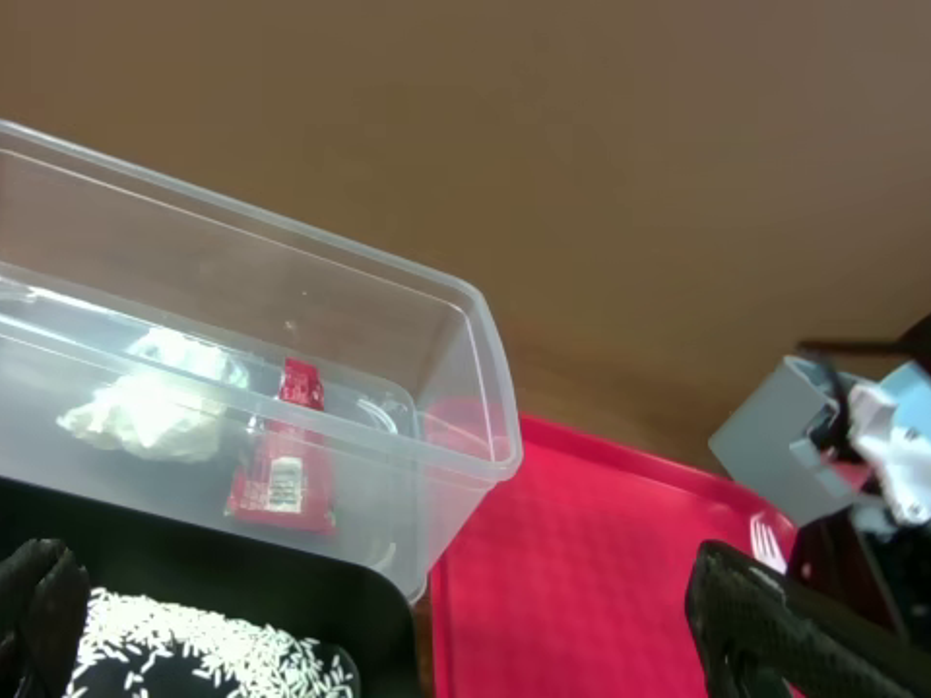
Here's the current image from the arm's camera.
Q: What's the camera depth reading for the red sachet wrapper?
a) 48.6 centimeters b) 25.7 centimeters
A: b
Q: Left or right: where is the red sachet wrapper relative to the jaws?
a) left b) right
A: a
